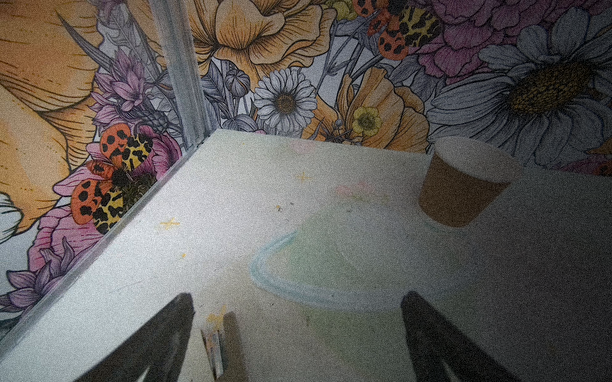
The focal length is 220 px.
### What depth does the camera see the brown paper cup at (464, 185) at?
Looks like 23.2 cm.

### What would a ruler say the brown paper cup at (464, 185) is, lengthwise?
It's about 10.6 cm long.

